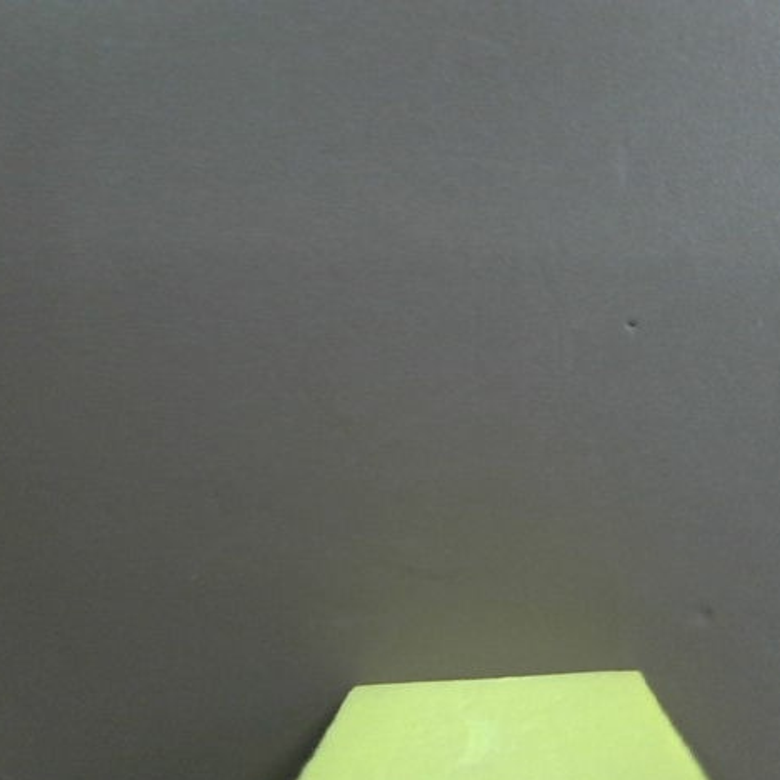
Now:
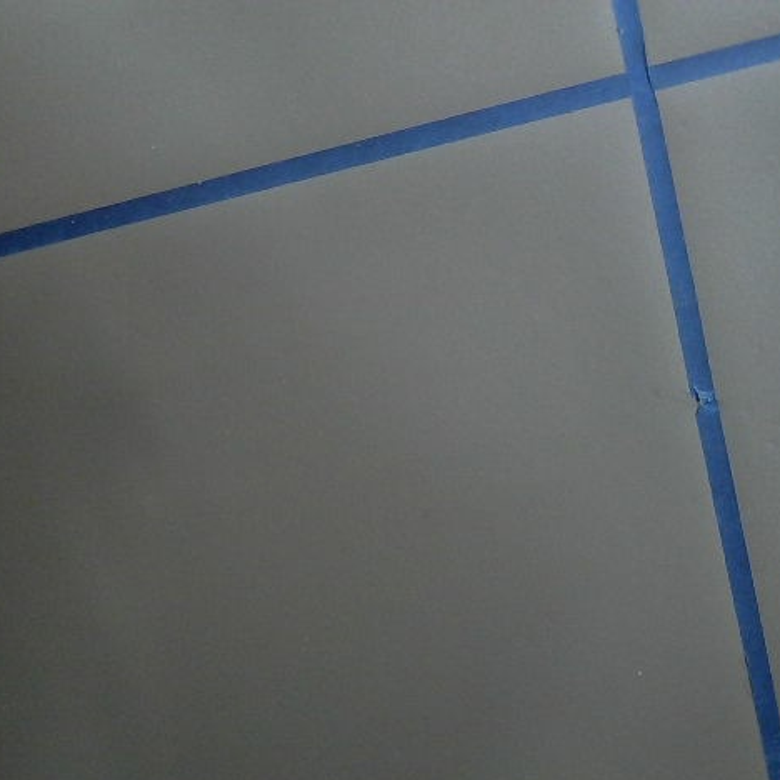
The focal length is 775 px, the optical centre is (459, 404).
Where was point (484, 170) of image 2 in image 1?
out of view
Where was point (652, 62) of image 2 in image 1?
out of view
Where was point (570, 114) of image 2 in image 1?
out of view
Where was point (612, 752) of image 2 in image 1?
out of view
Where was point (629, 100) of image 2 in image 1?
out of view
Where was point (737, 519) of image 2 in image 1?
out of view
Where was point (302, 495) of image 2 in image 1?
out of view
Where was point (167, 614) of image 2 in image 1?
out of view
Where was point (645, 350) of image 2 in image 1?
out of view
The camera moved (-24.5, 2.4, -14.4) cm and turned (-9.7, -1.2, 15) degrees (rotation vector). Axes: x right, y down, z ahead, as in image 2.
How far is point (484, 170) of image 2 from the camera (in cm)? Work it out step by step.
In image 1: out of view, so can't triangulate
Estimated depth ~ 32.2 cm
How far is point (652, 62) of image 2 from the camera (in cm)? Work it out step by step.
In image 1: out of view, so can't triangulate
Estimated depth ~ 31.4 cm
